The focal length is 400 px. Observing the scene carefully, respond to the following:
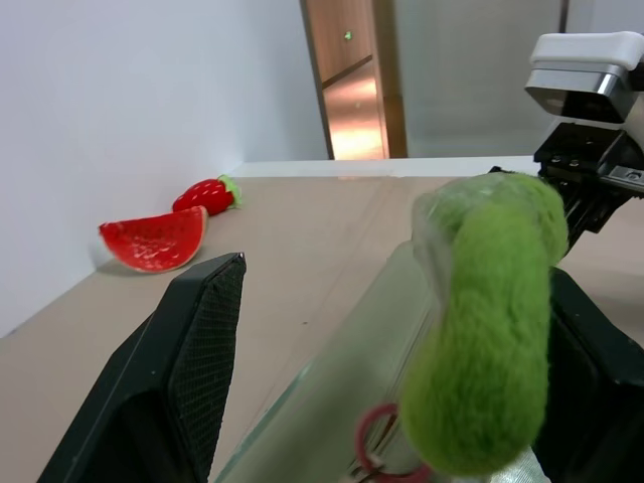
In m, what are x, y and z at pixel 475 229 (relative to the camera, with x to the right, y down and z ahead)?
(0.026, -0.002, 0.067)

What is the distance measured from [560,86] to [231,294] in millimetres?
184

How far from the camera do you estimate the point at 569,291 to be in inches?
2.73

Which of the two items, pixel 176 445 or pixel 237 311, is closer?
pixel 176 445

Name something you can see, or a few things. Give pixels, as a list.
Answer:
- red ring [381, 454]

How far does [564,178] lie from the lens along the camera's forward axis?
22.3 centimetres

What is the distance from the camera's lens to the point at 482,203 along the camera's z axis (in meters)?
0.075

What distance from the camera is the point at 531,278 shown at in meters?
0.063

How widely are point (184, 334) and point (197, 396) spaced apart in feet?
0.038

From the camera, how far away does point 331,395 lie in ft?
0.623

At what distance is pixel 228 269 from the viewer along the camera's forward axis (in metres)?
0.089

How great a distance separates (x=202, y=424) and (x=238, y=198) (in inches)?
24.44

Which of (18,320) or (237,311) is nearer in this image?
(237,311)

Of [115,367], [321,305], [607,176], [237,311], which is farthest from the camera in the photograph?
[321,305]

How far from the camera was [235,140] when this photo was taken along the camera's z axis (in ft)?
2.743

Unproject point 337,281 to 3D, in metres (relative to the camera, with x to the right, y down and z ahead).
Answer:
(0.015, 0.042, 0.445)

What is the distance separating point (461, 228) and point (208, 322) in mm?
49

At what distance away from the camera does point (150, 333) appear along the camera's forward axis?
0.065 meters
